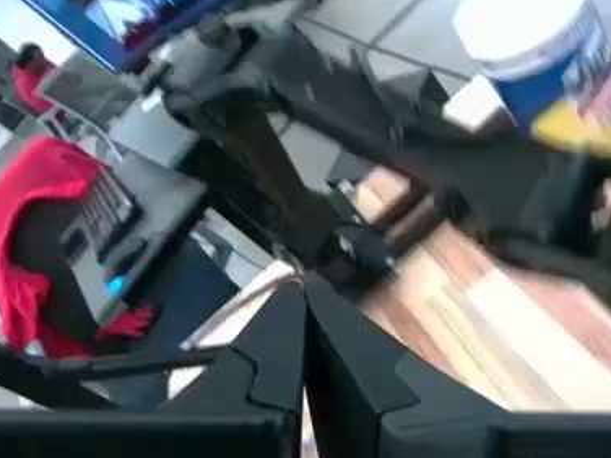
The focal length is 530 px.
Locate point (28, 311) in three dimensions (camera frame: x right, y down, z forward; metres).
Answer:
(-0.817, 0.243, 1.487)

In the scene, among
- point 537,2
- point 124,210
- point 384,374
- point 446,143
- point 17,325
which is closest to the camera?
point 384,374

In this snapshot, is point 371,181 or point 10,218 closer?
point 371,181

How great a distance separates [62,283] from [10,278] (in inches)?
5.86

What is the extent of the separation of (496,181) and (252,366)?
0.901 feet

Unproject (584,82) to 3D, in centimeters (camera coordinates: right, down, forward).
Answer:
(25.3, -13.5, 50.4)

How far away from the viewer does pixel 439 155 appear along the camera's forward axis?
1.065 feet

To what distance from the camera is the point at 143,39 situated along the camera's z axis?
1.19 metres

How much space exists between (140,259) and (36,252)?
69.5cm

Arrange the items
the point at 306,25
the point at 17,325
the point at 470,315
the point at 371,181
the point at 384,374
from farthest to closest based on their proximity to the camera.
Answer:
the point at 306,25 → the point at 17,325 → the point at 371,181 → the point at 470,315 → the point at 384,374

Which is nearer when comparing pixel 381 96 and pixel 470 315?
pixel 381 96

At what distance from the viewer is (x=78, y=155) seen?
1.57 m

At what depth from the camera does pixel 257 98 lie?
36.5 centimetres

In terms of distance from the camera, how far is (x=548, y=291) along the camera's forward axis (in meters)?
0.55

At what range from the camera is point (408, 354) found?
2.98 inches

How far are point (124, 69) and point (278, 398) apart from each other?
1439mm

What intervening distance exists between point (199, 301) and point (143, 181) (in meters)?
0.41

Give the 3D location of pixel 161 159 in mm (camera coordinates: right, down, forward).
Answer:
(-304, -145, 1087)

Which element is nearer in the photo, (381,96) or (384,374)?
(384,374)

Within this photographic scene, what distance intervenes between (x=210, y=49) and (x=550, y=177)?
25.4 cm

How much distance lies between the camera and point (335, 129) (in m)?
0.34

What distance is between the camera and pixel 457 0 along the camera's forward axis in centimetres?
272.5

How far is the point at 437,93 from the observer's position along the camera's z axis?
2095 mm
